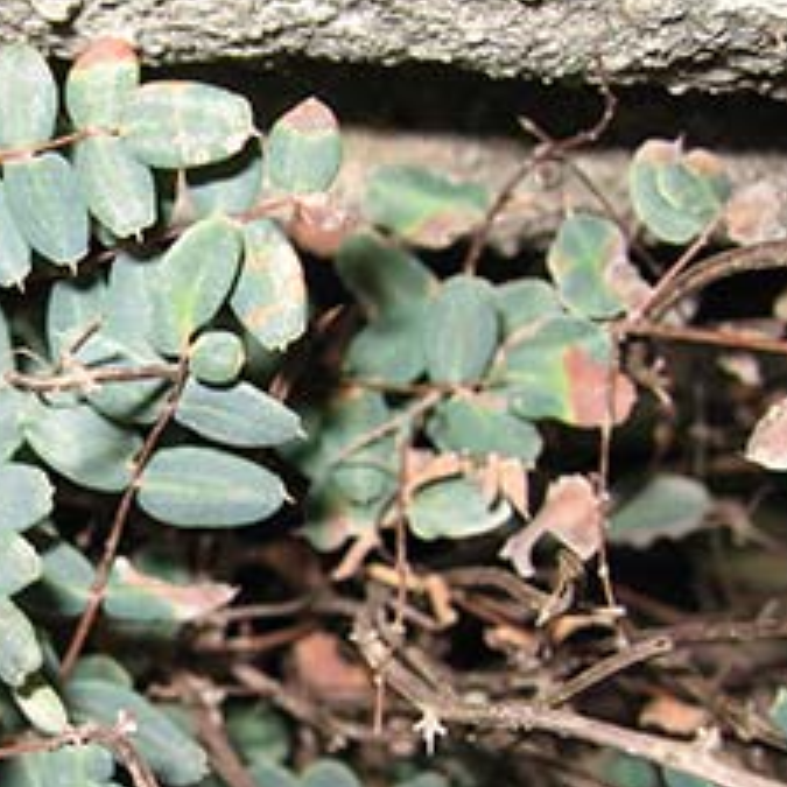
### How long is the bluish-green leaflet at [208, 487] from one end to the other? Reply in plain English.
From one end to the other, the bluish-green leaflet at [208, 487] is roughly 0.6 in.

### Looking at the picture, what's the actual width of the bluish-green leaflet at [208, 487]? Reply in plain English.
The physical width of the bluish-green leaflet at [208, 487] comes out to 0.3 in.

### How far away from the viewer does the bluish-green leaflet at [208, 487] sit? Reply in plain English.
The range from the camera to the bluish-green leaflet at [208, 487] is 10.5 in.

